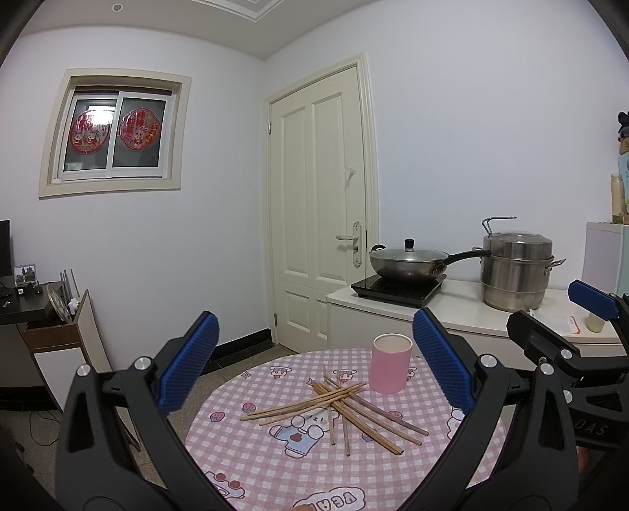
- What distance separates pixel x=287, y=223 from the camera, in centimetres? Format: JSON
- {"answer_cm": 170.7}
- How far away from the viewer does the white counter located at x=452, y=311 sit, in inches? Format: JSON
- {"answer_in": 25.7}
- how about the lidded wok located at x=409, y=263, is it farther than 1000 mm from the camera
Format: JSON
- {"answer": false}
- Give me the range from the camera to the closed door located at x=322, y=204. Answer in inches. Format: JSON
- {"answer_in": 58.4}
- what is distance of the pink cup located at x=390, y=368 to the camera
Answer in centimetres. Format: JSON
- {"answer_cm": 40.4}
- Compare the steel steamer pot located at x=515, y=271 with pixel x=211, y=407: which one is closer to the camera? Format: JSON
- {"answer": "pixel x=211, y=407"}
